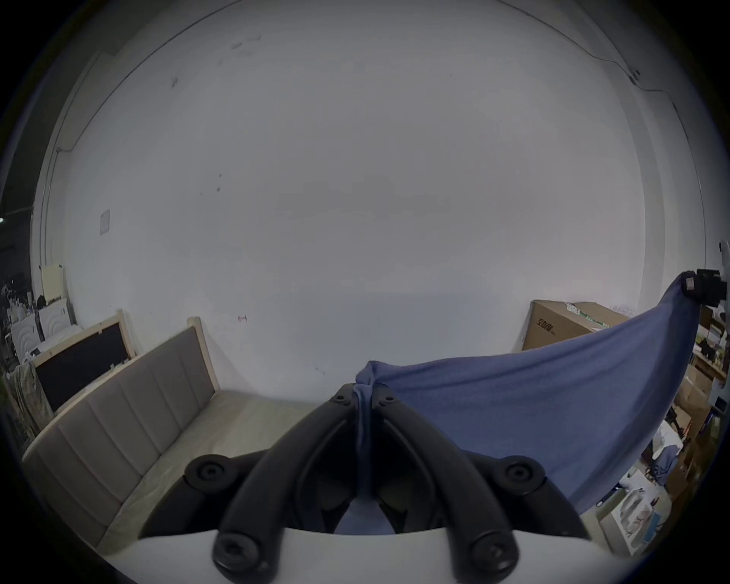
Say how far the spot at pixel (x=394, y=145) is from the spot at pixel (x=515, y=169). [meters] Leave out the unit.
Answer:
0.504
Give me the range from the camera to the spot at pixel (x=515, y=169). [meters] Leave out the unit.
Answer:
0.641
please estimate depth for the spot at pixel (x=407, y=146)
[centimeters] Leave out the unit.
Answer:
65.2
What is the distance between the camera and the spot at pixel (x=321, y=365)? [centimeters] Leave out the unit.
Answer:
86.6
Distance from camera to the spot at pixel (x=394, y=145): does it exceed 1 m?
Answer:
no
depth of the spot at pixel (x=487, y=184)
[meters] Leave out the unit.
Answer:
0.669
